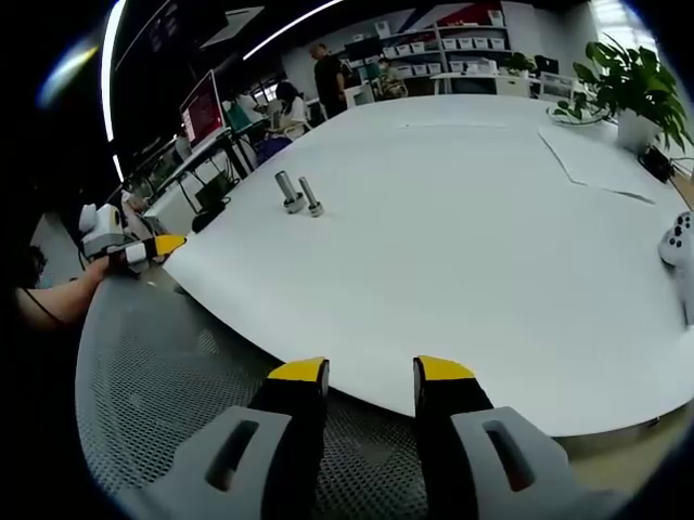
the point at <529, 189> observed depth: 23.3cm
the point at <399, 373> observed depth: 14.7cm
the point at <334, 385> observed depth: 15.3cm
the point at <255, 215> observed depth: 41.0cm
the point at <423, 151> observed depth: 38.5cm
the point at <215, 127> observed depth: 58.4cm
